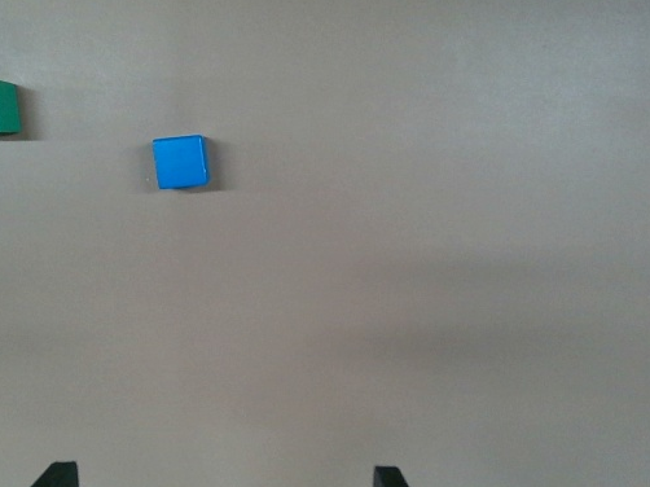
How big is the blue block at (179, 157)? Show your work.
True size ≈ 5.2 cm
Opposite edges: (177, 136), (184, 188)
Apparent size = sqrt((184 - 177)^2 + (188 - 136)^2) = 52 px
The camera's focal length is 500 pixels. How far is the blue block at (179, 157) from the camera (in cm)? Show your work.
Depth = focal length * true size / apparent size = 500 * 5.2 / 52 = 50.0 cm
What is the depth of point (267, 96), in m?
0.54
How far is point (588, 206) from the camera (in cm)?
57.4
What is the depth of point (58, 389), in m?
0.63
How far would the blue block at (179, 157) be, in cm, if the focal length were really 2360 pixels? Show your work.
Depth = focal length * true size / apparent size = 2360 * 5.2 / 52 = 236.0 cm
